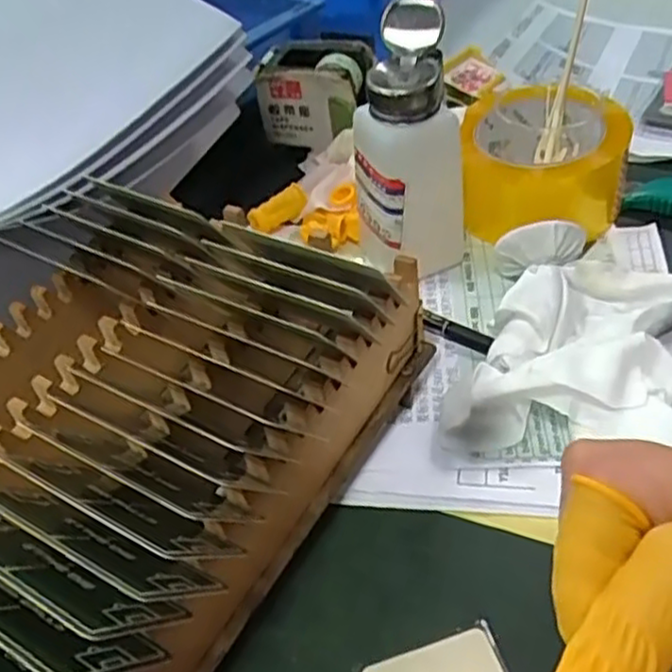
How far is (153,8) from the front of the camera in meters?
0.45

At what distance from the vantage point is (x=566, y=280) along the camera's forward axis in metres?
0.40

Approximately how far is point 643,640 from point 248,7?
0.60m

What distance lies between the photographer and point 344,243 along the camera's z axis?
47.6cm

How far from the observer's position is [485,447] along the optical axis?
352 mm

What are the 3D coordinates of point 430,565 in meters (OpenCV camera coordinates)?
(0.042, 0.102, 0.316)

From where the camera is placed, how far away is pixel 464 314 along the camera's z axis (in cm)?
42.1

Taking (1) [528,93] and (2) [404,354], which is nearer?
(2) [404,354]

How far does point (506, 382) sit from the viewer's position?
13.45 inches

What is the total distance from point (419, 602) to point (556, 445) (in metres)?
0.10

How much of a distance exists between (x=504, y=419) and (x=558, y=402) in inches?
1.14

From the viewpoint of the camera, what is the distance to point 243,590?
292mm

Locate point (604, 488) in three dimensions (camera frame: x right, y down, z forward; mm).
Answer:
(59, 34, 157)

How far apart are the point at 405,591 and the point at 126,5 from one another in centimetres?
39.2

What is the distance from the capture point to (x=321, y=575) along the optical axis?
0.32 meters

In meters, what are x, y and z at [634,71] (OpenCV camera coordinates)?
(0.237, -0.210, 0.564)

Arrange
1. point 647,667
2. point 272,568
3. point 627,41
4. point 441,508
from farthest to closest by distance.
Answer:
point 627,41, point 441,508, point 272,568, point 647,667

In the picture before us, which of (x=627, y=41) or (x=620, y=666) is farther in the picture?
(x=627, y=41)

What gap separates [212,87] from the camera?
469mm

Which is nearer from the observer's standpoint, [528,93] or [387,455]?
[387,455]

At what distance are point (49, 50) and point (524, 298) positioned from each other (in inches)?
14.08

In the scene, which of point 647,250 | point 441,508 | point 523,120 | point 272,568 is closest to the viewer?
point 272,568

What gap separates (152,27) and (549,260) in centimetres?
29.2
